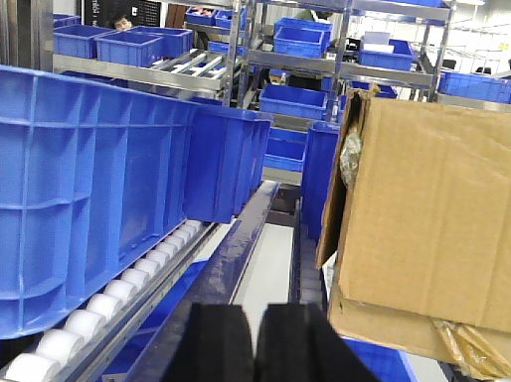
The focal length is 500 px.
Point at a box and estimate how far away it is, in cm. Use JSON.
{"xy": [453, 241], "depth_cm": 36.6}
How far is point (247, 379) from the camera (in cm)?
8.5
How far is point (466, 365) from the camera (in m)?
0.369
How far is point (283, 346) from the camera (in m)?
0.096
